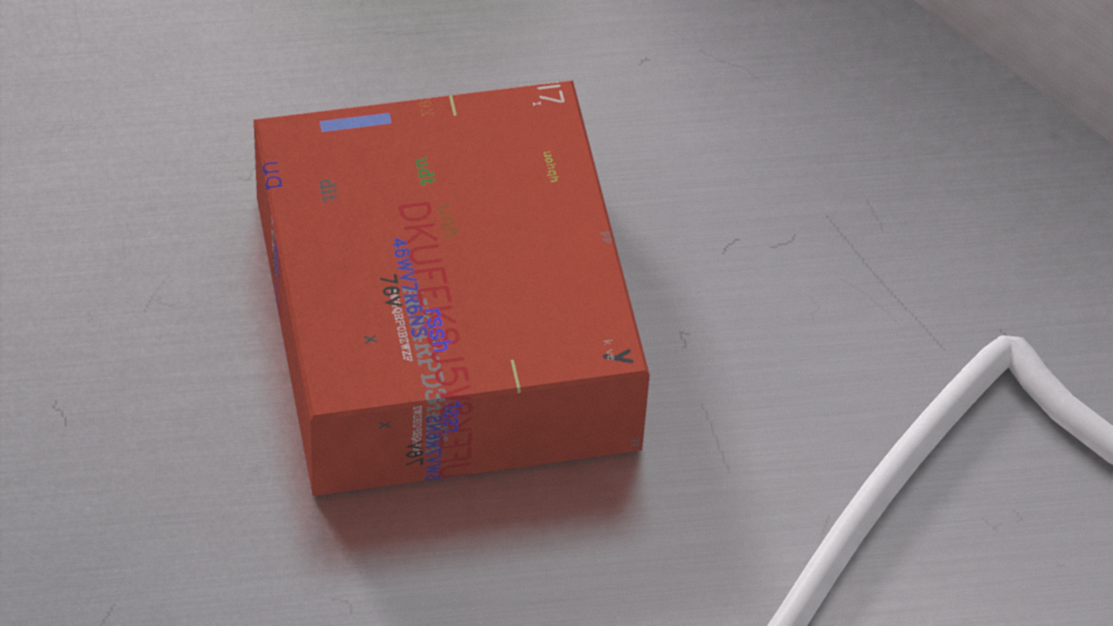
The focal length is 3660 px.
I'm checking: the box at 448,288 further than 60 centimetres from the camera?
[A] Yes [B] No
A
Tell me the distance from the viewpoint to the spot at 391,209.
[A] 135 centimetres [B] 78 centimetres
B
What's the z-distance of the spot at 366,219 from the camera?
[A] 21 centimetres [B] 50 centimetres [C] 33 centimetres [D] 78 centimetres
D
